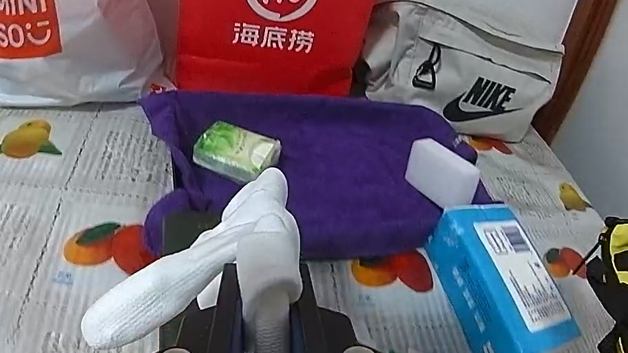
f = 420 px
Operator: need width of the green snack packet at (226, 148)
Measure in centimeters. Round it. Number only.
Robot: 5
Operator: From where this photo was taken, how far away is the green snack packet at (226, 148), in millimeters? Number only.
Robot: 410
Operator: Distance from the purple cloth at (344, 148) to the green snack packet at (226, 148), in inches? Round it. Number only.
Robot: 6
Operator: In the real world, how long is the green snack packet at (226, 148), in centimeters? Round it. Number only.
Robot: 8
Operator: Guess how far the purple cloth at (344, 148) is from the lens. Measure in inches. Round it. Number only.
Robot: 19
